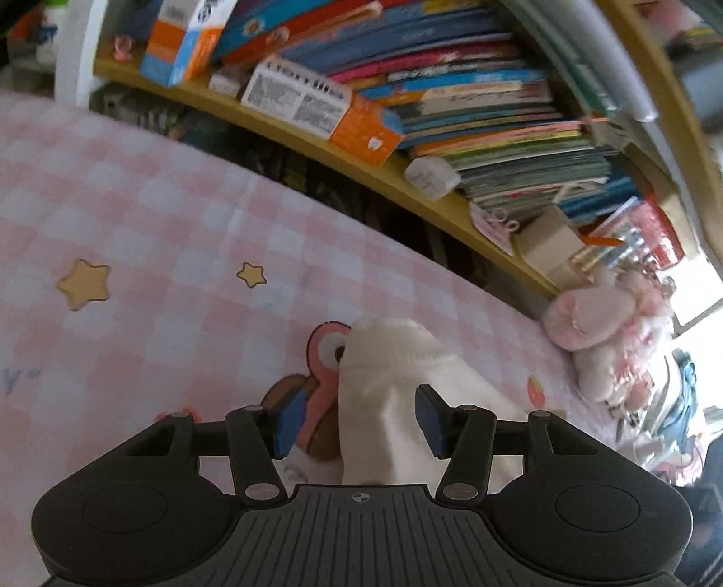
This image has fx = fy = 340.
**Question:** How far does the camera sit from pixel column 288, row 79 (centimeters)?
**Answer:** 22.7 cm

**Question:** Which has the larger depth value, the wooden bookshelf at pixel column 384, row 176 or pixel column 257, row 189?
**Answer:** The wooden bookshelf at pixel column 384, row 176

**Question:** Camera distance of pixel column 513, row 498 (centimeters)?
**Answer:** 5.5 cm

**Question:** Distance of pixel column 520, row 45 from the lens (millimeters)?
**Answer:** 220 mm

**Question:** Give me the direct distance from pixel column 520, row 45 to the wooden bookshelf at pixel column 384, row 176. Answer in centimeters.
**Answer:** 19.8 cm

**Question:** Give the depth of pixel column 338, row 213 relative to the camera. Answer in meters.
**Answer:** 0.291 m

